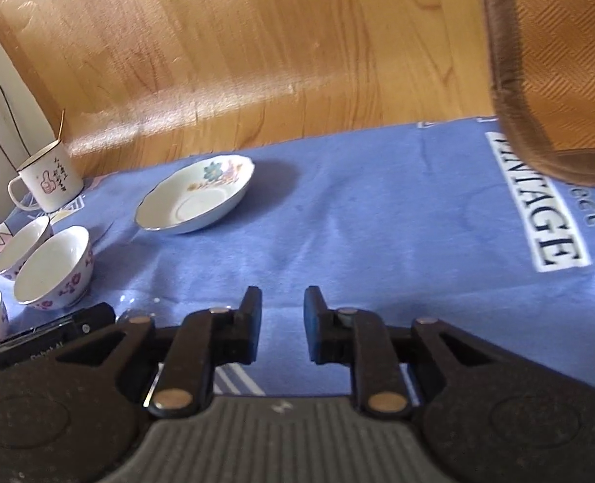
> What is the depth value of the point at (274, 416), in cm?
The point at (274, 416) sits about 5.5cm away.
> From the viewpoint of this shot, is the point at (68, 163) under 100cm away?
yes
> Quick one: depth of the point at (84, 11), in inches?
Close to 14.7in.
